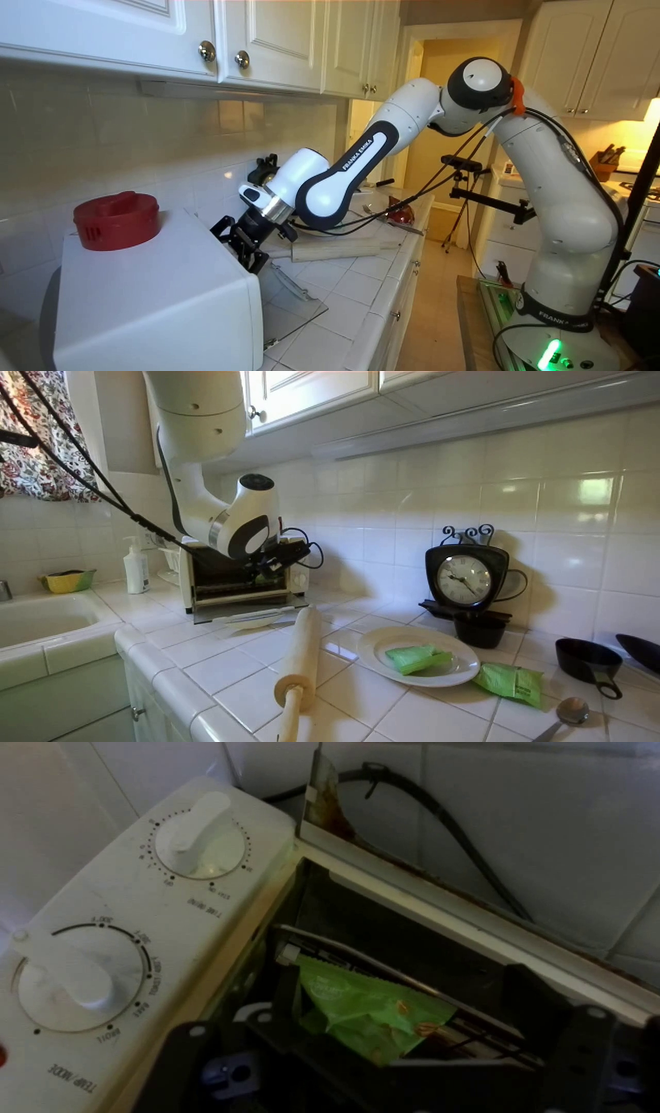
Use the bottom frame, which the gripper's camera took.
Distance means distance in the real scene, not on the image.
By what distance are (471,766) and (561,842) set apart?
0.055m

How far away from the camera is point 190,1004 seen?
15.2 centimetres

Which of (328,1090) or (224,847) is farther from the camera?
(224,847)

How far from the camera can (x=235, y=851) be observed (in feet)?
0.596

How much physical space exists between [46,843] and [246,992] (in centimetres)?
19.4

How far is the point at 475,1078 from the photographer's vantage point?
91 mm

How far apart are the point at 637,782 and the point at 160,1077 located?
0.185m

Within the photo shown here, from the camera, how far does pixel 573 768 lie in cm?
14.5

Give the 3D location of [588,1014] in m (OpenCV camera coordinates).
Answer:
(0.077, 0.025, 0.114)

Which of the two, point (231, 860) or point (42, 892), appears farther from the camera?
point (42, 892)

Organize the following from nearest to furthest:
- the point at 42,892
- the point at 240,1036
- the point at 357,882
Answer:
the point at 240,1036
the point at 357,882
the point at 42,892

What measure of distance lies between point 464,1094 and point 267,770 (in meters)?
0.179

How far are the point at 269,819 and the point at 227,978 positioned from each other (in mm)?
85

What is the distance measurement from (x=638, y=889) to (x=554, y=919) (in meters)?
0.040

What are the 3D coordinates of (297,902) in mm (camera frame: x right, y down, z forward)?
(-23, -18, 247)

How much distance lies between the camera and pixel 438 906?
0.652 feet

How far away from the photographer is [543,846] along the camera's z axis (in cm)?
17.5

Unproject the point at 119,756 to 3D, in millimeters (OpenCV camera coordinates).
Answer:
(-135, -110, 239)

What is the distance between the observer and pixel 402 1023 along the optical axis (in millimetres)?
204

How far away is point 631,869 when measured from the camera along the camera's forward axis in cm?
16.7

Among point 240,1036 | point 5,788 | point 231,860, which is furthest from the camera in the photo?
point 5,788

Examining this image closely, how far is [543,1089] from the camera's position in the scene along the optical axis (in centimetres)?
7.6

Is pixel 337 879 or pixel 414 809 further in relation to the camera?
pixel 337 879
